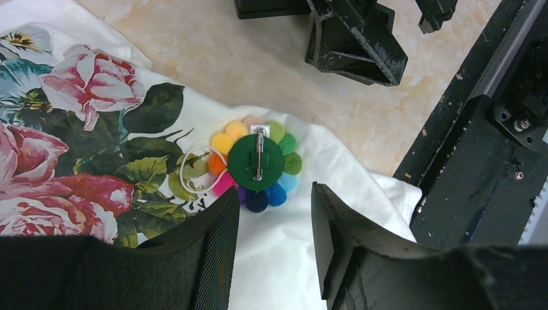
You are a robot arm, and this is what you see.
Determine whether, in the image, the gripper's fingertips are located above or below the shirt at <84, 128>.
Below

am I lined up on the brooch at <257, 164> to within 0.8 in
No

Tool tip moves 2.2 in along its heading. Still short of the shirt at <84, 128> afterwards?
No

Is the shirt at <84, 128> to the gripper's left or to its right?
left

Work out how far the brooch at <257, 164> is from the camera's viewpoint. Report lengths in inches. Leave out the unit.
8.2

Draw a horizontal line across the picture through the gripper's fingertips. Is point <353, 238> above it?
No

